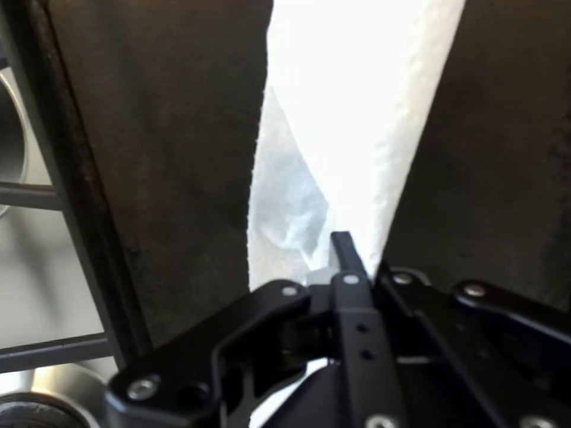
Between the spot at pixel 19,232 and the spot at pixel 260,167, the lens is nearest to the spot at pixel 260,167.
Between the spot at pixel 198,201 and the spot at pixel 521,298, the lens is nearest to the spot at pixel 521,298.
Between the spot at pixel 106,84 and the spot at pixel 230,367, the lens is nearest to the spot at pixel 230,367.
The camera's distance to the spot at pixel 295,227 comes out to 16.7cm.
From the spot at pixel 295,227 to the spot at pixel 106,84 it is 8.5cm.
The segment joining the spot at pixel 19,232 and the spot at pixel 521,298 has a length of 28.0cm.
